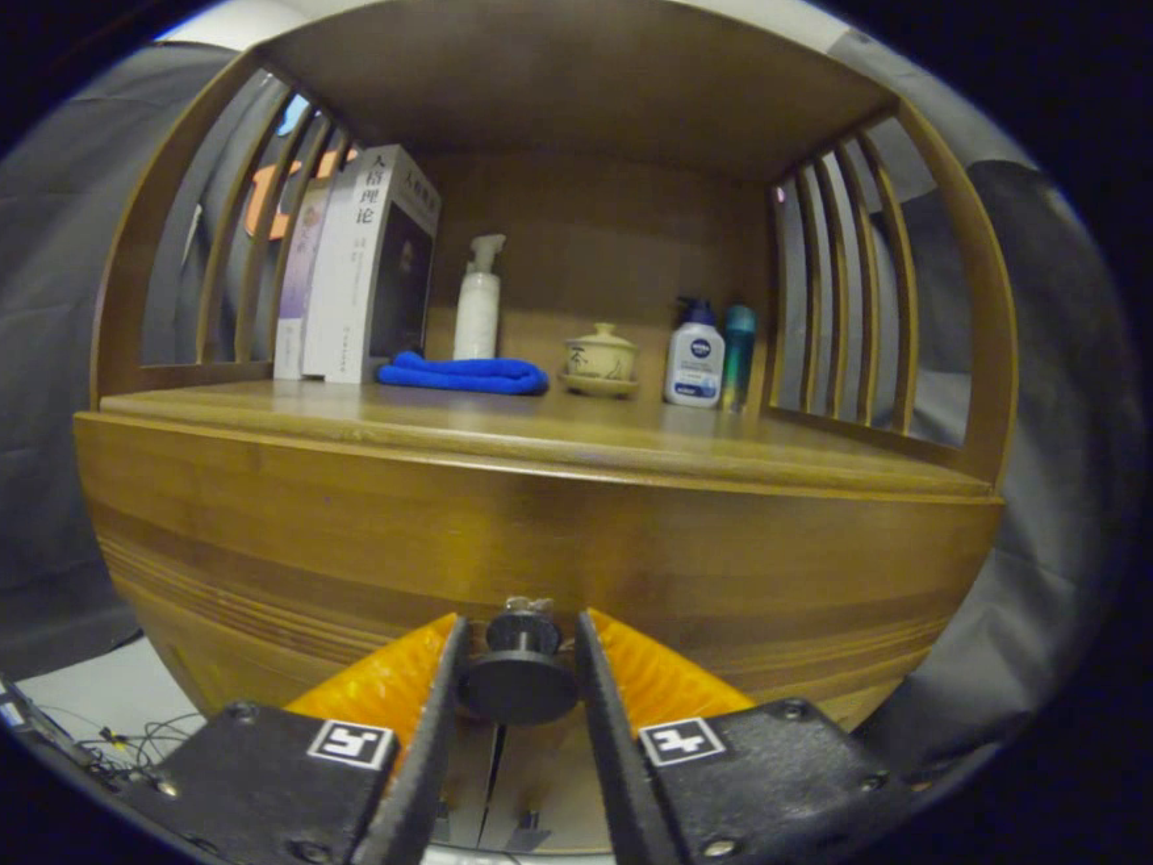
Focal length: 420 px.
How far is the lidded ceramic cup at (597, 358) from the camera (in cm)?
42.0
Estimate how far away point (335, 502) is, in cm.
13.3
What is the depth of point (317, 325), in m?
0.327
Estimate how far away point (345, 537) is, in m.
0.135
